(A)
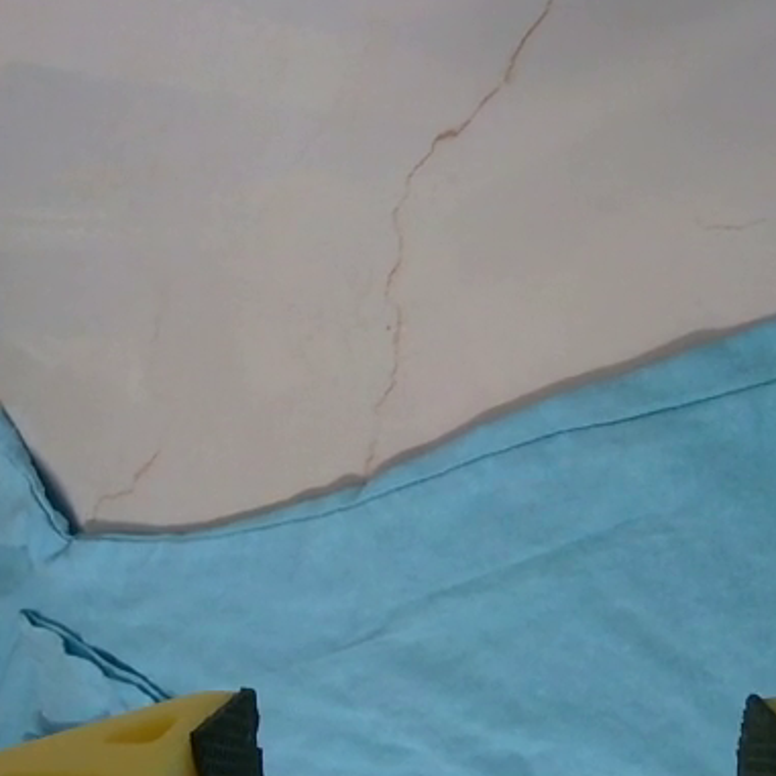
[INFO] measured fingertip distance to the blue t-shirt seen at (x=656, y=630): 0.110 m
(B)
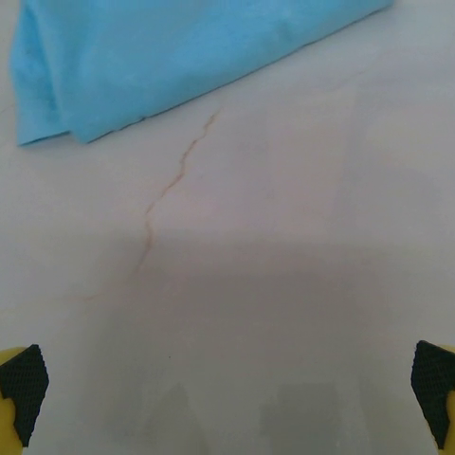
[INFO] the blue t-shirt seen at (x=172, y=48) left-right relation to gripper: left
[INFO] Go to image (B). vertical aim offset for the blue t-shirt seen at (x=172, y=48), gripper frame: 0.072 m up
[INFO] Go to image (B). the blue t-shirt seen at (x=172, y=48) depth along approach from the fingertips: 0.141 m
